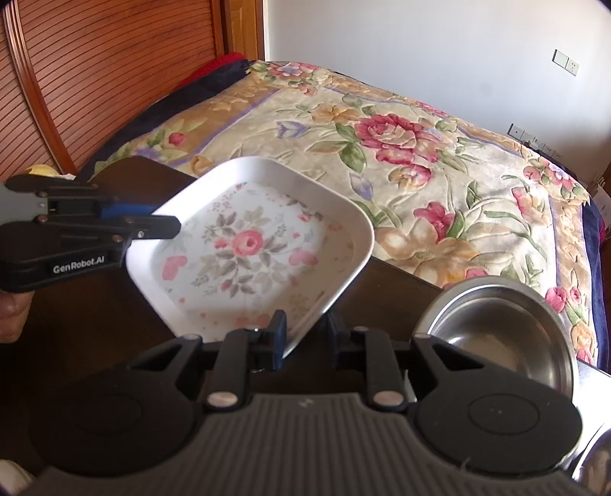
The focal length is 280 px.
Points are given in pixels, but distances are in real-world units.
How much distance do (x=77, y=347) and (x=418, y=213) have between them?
25.06 inches

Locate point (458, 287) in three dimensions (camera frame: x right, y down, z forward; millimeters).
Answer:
(84, 19, 141)

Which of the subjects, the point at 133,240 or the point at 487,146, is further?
the point at 487,146

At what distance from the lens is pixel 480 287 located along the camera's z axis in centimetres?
13.9

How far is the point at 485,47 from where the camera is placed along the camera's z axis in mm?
1006

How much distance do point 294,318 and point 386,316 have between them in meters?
0.062

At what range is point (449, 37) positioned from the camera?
1.079m

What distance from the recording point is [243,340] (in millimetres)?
88

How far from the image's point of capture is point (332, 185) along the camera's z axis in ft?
2.089

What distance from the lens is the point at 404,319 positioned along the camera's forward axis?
0.177 m

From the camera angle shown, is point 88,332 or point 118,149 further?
point 118,149

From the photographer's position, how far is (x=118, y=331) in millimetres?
165

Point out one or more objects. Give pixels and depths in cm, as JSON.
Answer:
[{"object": "steel bowl", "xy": [497, 324], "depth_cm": 14.7}]

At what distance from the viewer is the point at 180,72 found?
0.749 metres

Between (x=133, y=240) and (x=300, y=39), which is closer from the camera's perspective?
(x=133, y=240)

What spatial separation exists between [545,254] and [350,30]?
1.609 metres

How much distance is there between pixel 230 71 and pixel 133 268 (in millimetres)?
953

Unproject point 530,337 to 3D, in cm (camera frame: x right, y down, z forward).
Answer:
(14.2, 5.5, 13.3)
